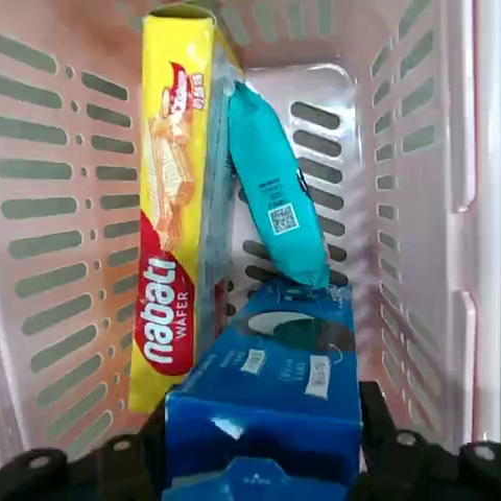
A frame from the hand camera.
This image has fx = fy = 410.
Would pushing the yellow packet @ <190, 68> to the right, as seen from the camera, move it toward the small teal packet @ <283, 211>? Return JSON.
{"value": "yes"}
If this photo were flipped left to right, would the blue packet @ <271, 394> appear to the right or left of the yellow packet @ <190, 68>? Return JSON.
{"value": "left"}
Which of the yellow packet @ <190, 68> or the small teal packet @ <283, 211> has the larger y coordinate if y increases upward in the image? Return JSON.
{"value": "the yellow packet"}
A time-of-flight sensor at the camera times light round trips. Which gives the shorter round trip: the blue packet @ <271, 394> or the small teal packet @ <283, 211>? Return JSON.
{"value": "the blue packet"}
